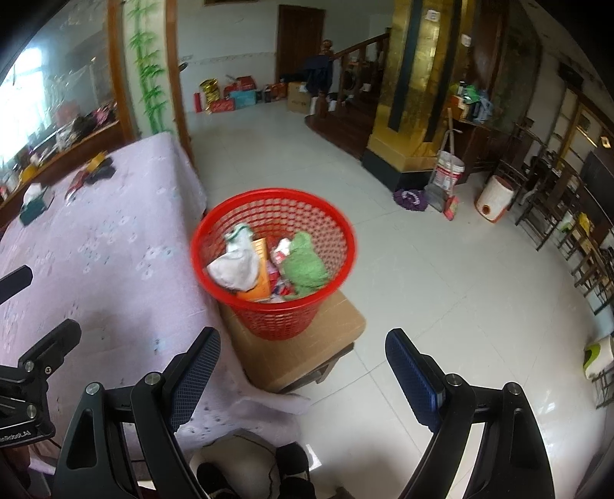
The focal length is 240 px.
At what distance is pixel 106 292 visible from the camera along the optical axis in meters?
0.250

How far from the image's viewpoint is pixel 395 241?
4.654ft

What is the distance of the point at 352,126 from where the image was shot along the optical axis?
2.253 metres

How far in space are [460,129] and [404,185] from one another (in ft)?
2.592

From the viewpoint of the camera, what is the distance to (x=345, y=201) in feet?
5.392

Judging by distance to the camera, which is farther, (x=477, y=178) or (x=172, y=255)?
(x=477, y=178)

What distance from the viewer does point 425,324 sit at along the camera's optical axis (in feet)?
3.501

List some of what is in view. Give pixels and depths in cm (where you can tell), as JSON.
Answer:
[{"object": "low brown stool", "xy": [337, 322], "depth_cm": 41.2}, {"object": "green crumpled cloth", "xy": [304, 267], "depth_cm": 33.6}, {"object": "tissue box", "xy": [34, 201]}, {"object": "orange carton", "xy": [263, 275], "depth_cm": 32.7}, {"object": "gold pillar", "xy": [410, 96], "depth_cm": 120.4}, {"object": "red mesh basket", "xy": [333, 234]}]

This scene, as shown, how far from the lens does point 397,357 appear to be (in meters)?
0.091

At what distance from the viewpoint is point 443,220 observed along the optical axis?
160.7cm

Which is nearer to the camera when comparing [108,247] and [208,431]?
[208,431]

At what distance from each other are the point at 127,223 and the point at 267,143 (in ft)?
7.412

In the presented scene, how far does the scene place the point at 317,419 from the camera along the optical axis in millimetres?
795

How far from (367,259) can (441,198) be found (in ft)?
3.535

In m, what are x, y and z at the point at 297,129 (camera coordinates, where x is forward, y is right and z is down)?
(2.542, -0.063, -1.654)

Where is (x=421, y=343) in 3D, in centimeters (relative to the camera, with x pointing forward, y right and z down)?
(100.5, 58.2, 38.5)

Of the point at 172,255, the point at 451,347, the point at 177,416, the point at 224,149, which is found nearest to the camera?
the point at 177,416

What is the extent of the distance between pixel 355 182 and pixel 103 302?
1.871 meters
